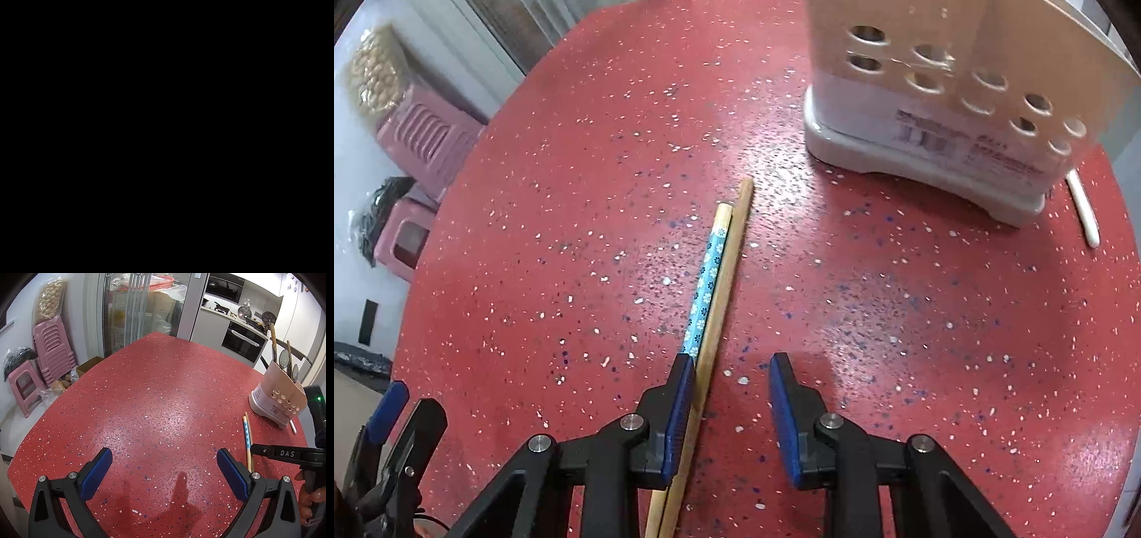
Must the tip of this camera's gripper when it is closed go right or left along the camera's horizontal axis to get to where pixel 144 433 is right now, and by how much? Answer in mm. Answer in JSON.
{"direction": "left", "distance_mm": 29}

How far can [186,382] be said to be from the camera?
27.8 centimetres

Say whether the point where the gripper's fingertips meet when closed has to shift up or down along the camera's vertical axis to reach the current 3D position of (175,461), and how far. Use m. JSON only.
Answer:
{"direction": "down", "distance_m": 0.031}

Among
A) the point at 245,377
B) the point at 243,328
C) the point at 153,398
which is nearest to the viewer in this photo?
the point at 153,398

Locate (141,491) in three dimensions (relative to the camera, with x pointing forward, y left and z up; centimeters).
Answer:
(12.8, 2.7, -9.5)

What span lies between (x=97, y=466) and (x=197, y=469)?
0.129 meters

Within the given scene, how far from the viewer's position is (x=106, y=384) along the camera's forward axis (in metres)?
0.235

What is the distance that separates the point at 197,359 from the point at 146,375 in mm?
201

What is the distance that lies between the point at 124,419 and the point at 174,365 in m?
0.206

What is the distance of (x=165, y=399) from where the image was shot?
0.231 metres

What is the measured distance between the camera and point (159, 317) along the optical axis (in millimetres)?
587

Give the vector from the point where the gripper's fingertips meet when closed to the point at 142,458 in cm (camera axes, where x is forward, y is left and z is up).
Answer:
(2.6, 2.9, -2.6)

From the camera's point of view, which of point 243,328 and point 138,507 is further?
point 243,328

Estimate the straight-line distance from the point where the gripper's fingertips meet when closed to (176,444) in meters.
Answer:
0.051

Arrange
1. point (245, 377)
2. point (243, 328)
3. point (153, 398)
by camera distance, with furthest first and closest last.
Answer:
point (243, 328)
point (245, 377)
point (153, 398)

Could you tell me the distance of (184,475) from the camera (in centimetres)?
14.8

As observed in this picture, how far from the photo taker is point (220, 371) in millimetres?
354

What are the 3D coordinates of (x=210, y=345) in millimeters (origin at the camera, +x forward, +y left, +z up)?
(1652, -707, 1028)

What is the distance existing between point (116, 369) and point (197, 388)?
195 mm

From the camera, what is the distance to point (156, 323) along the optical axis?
2.000ft

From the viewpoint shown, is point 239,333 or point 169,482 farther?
point 239,333

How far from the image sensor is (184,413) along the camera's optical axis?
0.217 meters

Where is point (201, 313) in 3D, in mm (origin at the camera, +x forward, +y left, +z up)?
(1364, -547, 1443)

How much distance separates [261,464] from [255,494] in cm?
18.3

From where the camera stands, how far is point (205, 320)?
1412mm

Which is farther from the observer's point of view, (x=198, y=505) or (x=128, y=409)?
(x=128, y=409)

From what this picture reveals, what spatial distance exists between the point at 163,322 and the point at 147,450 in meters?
0.755
